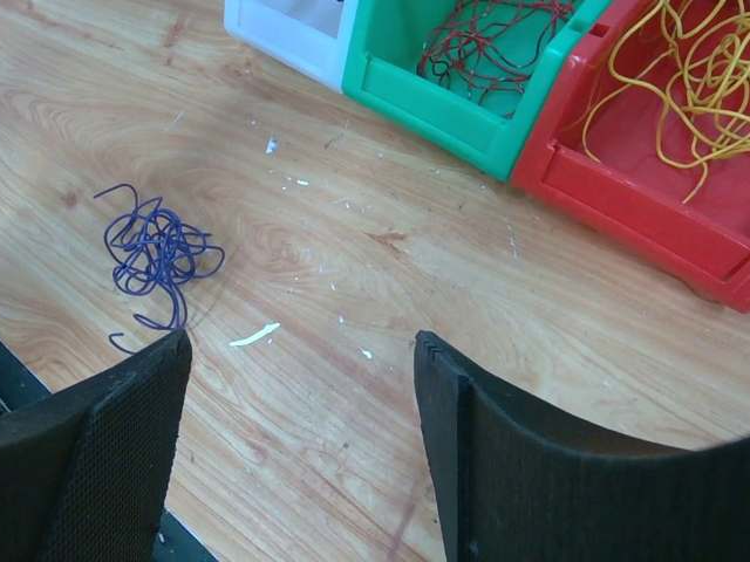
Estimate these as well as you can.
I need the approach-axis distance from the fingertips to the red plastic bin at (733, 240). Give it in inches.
2.6 in
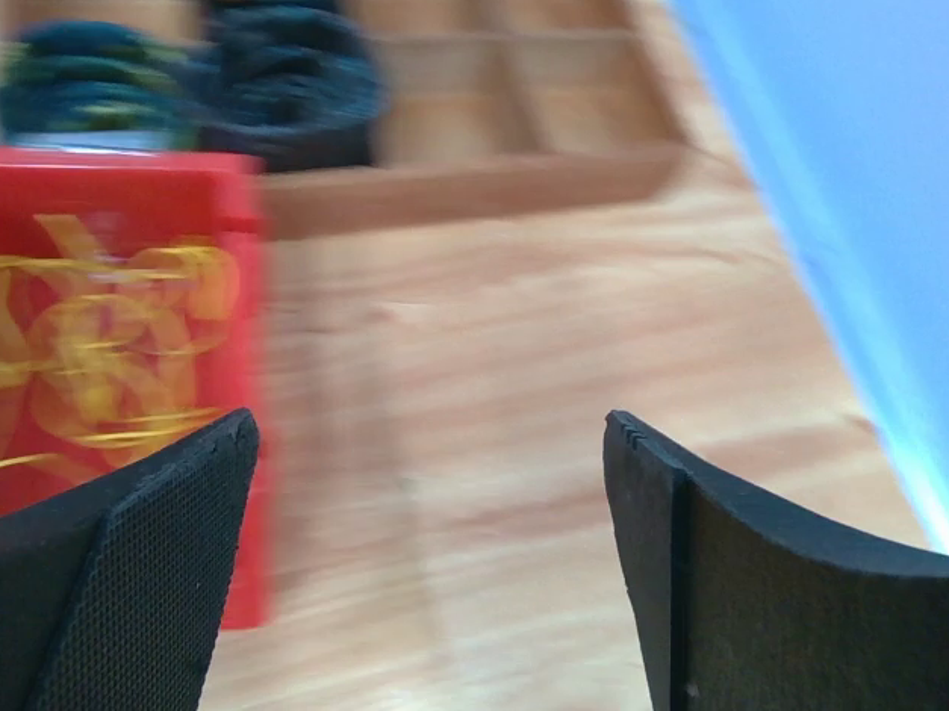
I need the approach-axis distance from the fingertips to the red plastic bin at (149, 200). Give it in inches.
5.3 in
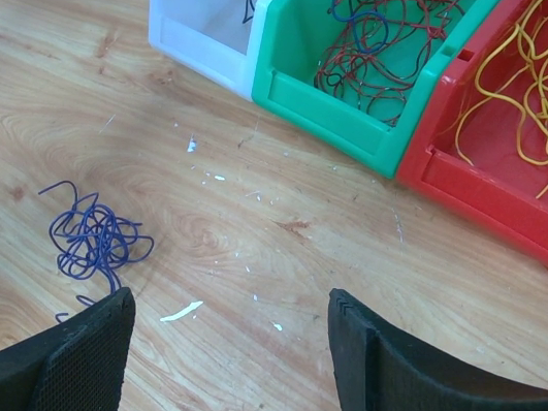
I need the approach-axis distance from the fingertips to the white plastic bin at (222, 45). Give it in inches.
9.6 in
